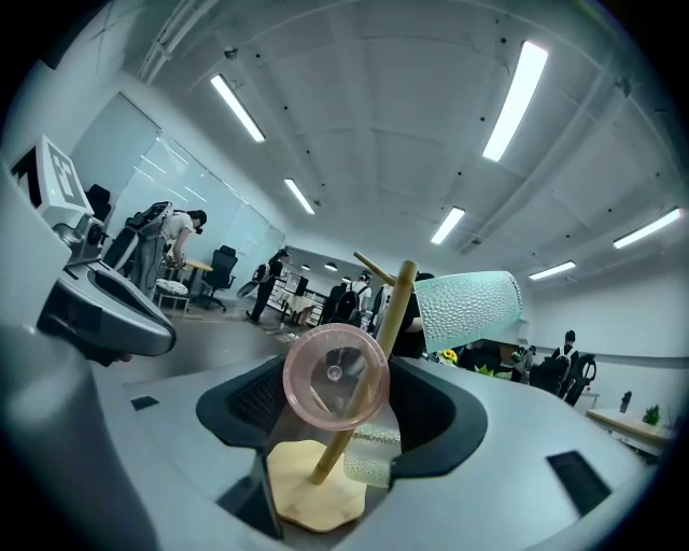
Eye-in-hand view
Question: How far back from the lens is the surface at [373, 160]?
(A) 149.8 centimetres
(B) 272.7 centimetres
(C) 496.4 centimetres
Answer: B

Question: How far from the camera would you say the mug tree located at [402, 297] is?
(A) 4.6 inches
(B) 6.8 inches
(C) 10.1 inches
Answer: B

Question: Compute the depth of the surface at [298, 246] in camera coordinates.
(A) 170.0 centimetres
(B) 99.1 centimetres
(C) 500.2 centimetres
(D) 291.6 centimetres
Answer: C

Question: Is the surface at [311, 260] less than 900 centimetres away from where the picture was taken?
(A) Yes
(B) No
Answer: A

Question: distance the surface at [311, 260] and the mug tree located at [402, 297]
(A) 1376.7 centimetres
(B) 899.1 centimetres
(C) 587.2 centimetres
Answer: C

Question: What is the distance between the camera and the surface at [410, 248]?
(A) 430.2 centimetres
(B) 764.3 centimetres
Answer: A

